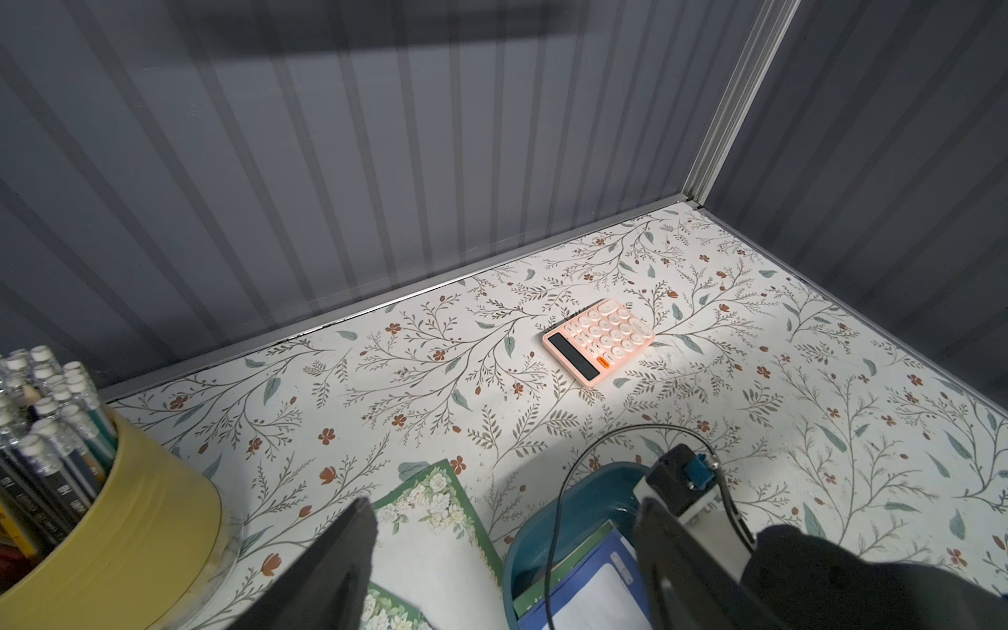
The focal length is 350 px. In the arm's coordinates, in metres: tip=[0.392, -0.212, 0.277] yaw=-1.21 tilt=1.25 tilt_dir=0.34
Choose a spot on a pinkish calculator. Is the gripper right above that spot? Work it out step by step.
Pinkish calculator: at (593, 342)
Going straight down, the gripper lands at: (484, 628)
Gap right in the picture ≈ 0.129 m
Gap up in the picture ≈ 0.261 m
Picture right, in the arm's axes = (cos(yaw), sin(yaw)) = (cos(-1.21), sin(-1.21)) = (0.353, -0.936)
Picture up, in the arm's axes = (-sin(yaw), cos(yaw)) = (0.936, 0.353)
Move = gap right * picture right + gap up * picture up = 0.129 * (0.353, -0.936) + 0.261 * (0.936, 0.353) = (0.290, -0.029) m
Target = tip + move = (0.392, -0.212) + (0.290, -0.029) = (0.682, -0.241) m
Distance to move = sqrt(0.290^2 + (-0.029)^2) = 0.291 m
Lined up (within 0.02 m)? 0.291 >= 0.02, so no
